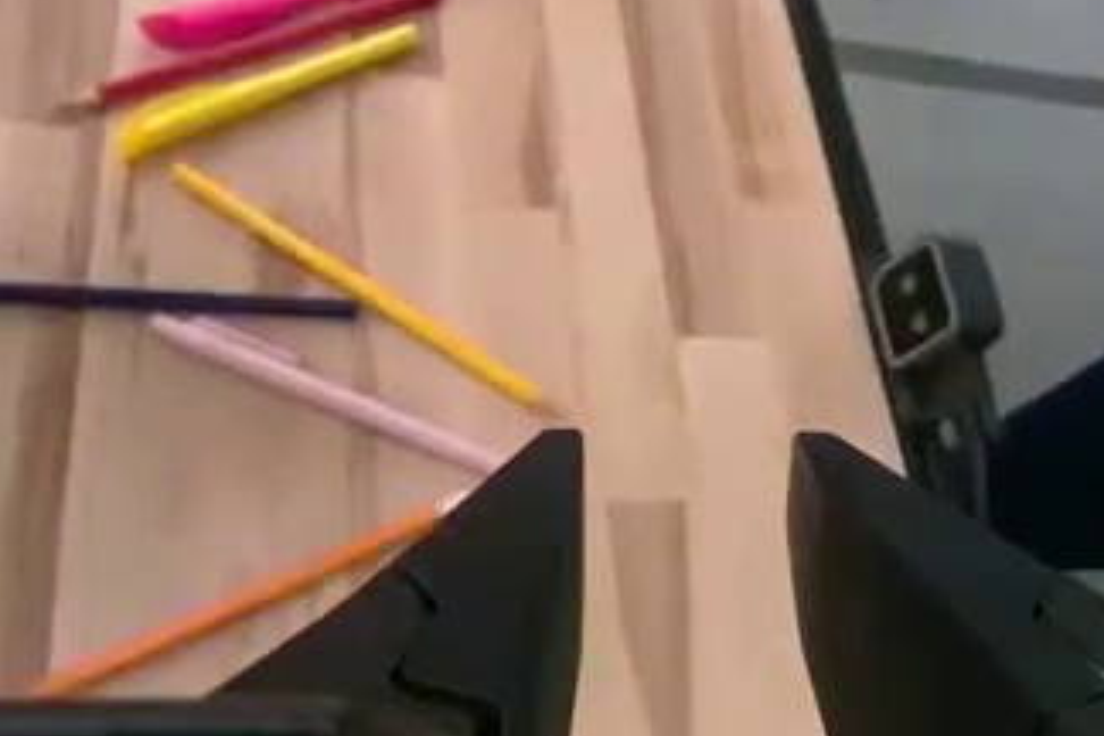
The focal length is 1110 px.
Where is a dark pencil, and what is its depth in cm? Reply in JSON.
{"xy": [76, 298], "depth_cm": 38.2}
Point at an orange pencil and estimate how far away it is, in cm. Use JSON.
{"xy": [93, 672], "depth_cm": 33.0}
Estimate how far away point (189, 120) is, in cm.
42.4
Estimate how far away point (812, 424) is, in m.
0.461
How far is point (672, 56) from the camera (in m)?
0.537
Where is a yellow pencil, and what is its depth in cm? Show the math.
Location: (175, 117)
Endpoints: (117, 142), (412, 26)
Span in pixels = sqrt((412 - 117)**2 + (142 - 26)**2) = 317 px
Real span ~ 13.2 cm
Distance = focal length * real span / span in pixels = 1110 * 13.2 / 317 = 46.2 cm
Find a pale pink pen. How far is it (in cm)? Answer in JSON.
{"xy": [206, 339], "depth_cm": 38.9}
